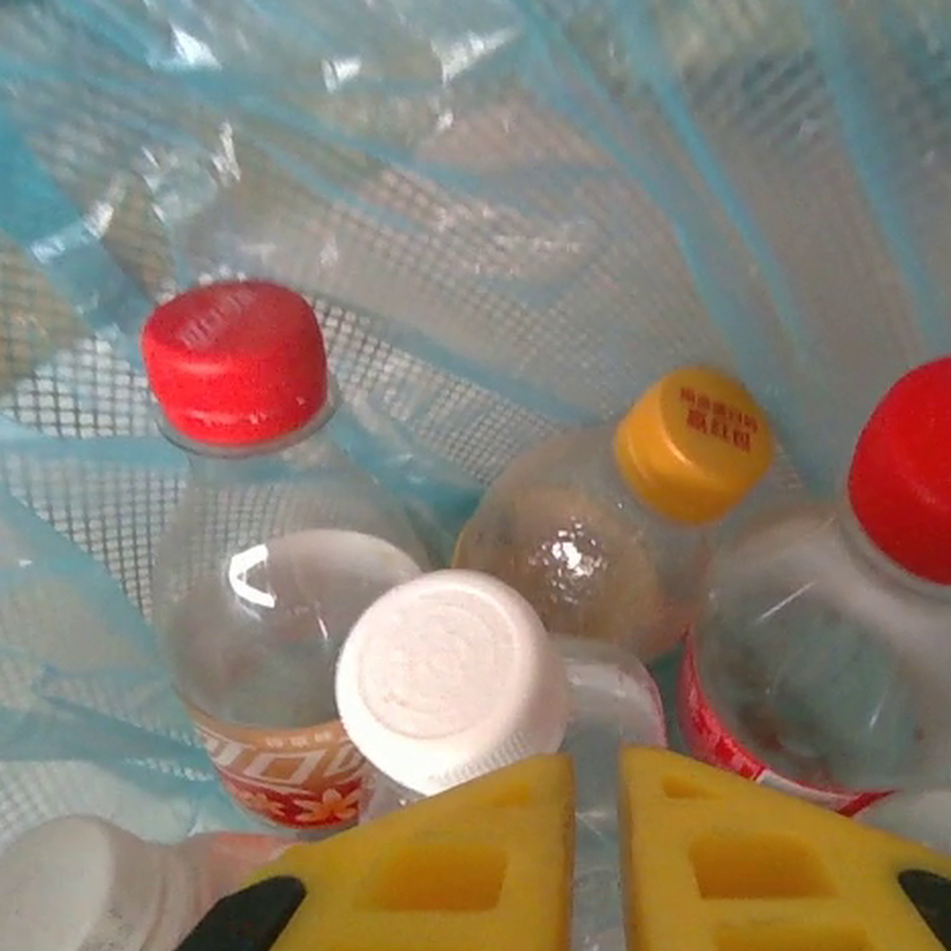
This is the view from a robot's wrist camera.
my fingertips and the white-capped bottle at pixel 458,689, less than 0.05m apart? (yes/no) Yes.
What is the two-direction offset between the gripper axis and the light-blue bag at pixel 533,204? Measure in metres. 0.010m to the left and 0.056m up to line up with the light-blue bag at pixel 533,204.
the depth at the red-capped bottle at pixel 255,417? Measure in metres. Approximately 0.136m.
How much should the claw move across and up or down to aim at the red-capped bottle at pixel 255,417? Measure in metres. Shift 0.057m to the left and 0.023m up.
